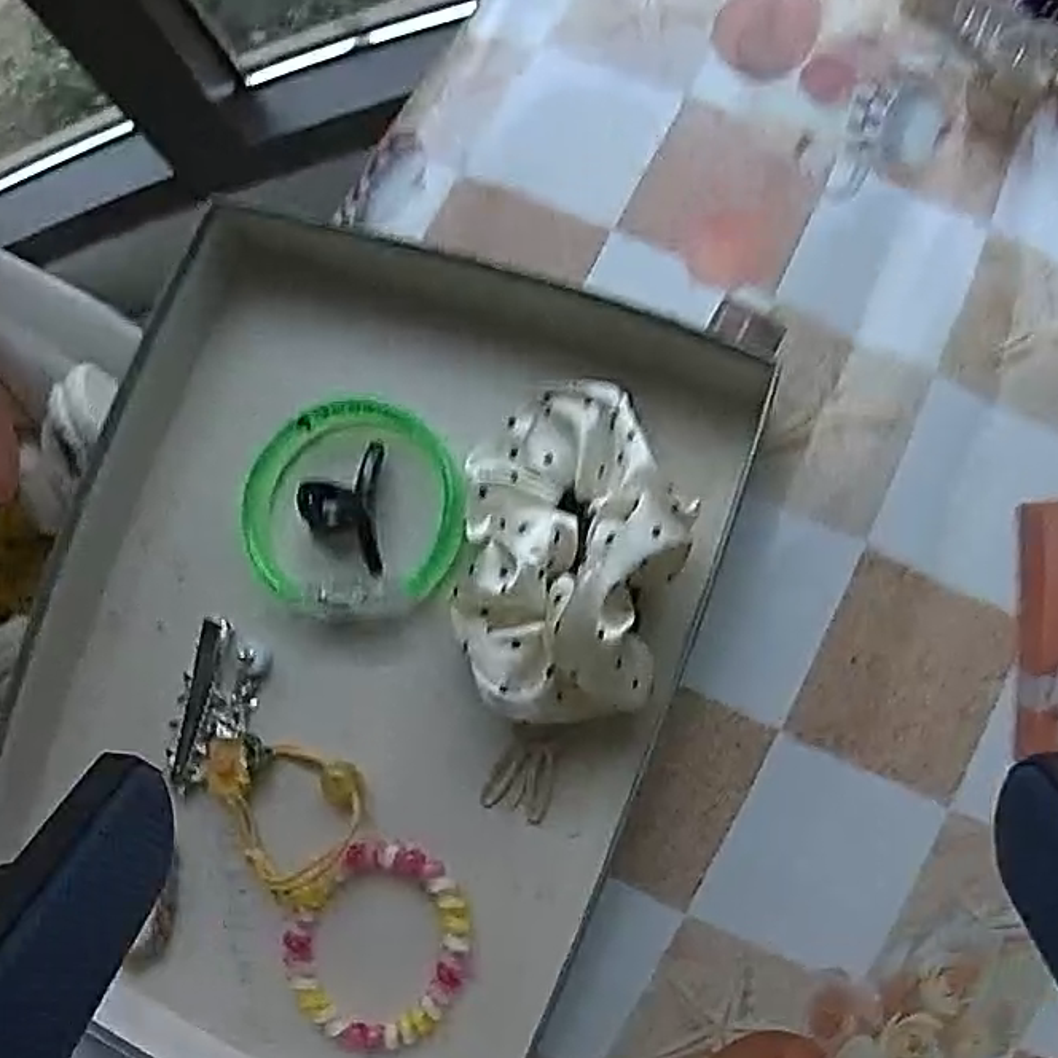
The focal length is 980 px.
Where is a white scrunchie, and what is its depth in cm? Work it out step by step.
Position in the image: (540, 609)
Endpoints: (559, 723), (592, 382)
Size in pixels = √((592 − 559)² + (723 − 382)²) = 343 px
Real size ≈ 10.5 cm
Depth = focal length × real size / size in pixels = 980 × 10.5 / 343 = 30.0 cm
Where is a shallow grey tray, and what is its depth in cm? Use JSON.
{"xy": [284, 314], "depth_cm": 35.1}
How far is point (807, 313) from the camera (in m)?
0.335
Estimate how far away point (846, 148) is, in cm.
34.9
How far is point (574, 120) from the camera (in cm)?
36.1
